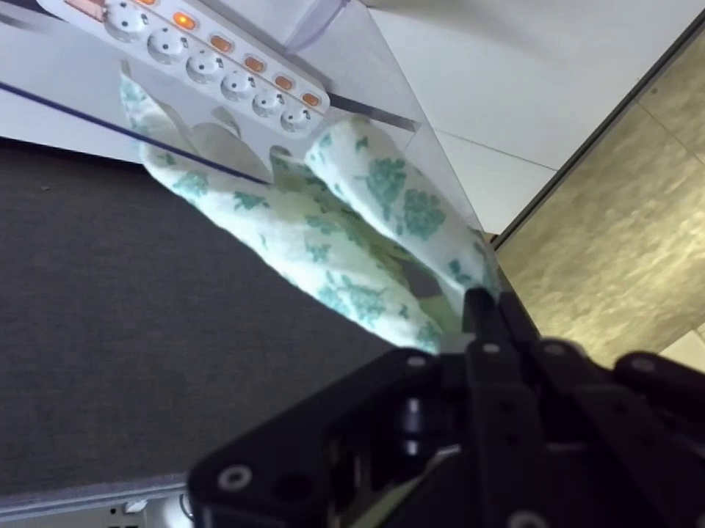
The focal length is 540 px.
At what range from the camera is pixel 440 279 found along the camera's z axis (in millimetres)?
173

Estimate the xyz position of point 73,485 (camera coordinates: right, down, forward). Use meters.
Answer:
(-0.219, 0.176, 0.445)

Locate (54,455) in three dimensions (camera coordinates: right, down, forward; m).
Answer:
(-0.238, 0.154, 0.453)

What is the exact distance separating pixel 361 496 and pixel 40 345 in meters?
0.493

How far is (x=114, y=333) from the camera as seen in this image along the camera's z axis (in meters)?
0.554

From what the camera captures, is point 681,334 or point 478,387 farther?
point 681,334

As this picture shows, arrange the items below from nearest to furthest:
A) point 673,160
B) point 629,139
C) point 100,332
point 100,332 → point 629,139 → point 673,160

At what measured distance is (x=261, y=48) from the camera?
60.5 cm

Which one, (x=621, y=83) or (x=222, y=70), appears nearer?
(x=222, y=70)

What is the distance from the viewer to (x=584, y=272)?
110.09 inches

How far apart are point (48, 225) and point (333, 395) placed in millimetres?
593

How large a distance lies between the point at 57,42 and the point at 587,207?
88.70 inches

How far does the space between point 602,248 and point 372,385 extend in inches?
112.83

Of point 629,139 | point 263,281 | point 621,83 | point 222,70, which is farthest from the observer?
point 629,139

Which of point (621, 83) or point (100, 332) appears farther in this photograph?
point (621, 83)

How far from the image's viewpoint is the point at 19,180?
0.625 m

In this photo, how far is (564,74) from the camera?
804 mm

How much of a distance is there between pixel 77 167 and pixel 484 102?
0.559m

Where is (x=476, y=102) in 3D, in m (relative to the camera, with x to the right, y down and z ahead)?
(0.188, -0.244, 0.800)

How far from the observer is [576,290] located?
292.9 centimetres

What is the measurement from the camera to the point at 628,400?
9.7 centimetres

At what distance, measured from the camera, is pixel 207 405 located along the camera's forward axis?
1.791 feet

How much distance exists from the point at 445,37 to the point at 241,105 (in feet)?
0.916
